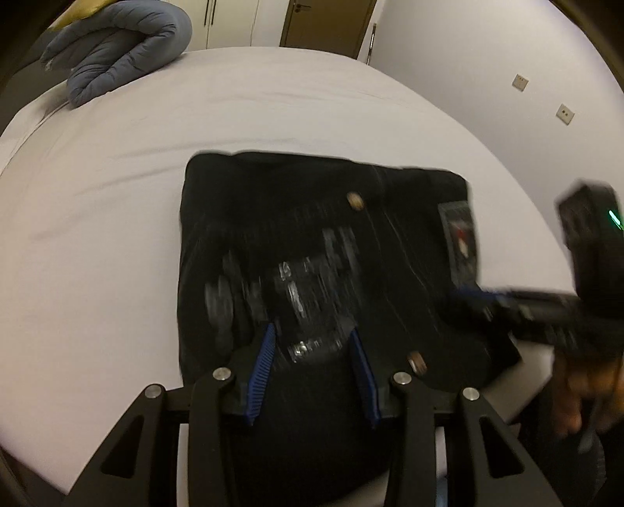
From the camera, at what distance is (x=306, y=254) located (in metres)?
0.14

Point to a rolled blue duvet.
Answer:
[125, 59]

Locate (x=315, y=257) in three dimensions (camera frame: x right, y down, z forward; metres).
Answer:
(0.001, -0.006, 0.140)

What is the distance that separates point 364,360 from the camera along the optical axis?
90 mm

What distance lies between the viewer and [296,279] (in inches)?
5.26

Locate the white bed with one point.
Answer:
(98,234)

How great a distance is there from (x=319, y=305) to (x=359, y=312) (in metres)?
0.02

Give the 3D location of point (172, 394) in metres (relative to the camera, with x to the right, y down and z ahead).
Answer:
(-0.050, 0.045, 0.066)

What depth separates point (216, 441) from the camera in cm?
4.7

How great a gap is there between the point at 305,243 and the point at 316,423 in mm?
99

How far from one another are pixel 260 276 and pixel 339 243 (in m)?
0.05

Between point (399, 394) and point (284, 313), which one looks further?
point (284, 313)

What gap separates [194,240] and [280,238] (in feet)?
0.18

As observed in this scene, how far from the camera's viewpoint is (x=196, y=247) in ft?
0.43

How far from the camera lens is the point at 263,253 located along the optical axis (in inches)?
5.49

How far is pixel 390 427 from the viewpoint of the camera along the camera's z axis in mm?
63

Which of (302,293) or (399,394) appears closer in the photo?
(399,394)

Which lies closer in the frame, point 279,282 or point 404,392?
point 404,392

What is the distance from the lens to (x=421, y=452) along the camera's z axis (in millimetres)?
43
